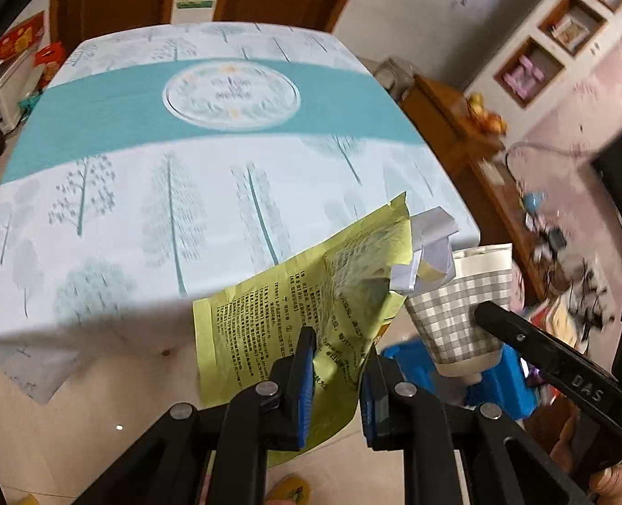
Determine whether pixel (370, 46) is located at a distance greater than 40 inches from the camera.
Yes

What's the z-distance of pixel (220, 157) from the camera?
28.0 centimeters

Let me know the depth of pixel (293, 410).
6.8 centimeters

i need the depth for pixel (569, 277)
99.9 centimeters

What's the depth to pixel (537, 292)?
89.5 centimeters

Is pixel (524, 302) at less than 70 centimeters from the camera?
No

